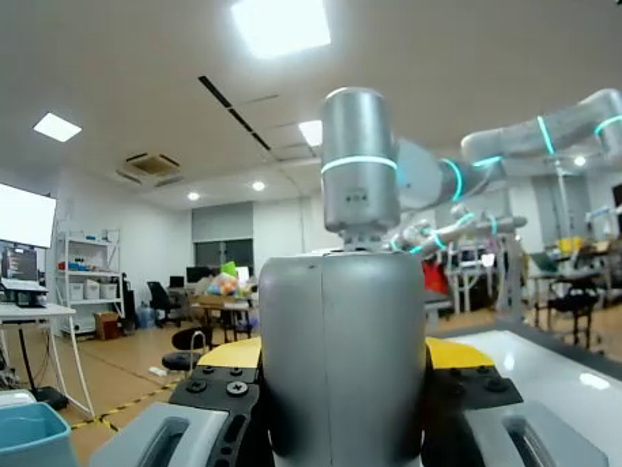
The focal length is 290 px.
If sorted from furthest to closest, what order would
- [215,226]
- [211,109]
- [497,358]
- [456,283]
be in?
1. [215,226]
2. [456,283]
3. [211,109]
4. [497,358]

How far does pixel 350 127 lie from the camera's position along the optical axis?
0.33 m

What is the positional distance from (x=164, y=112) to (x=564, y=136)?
3217 mm

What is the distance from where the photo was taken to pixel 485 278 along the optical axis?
4289 millimetres

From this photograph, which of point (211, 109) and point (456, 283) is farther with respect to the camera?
point (456, 283)

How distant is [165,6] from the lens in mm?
1297

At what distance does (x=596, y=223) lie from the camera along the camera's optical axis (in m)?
3.14

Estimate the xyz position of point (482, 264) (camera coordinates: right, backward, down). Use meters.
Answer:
(2.957, -4.372, 0.589)

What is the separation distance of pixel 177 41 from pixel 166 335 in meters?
3.98

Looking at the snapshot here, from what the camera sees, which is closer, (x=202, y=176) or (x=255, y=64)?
(x=255, y=64)

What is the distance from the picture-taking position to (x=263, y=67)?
2.13m

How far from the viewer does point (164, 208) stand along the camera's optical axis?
5.32 metres

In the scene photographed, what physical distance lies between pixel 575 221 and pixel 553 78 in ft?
9.58

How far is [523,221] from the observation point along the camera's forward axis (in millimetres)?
1698

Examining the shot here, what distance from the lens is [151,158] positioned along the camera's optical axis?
11.818 ft

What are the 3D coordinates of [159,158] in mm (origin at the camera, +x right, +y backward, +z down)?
(-2201, -3641, -1021)

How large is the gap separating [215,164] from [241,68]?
2140mm
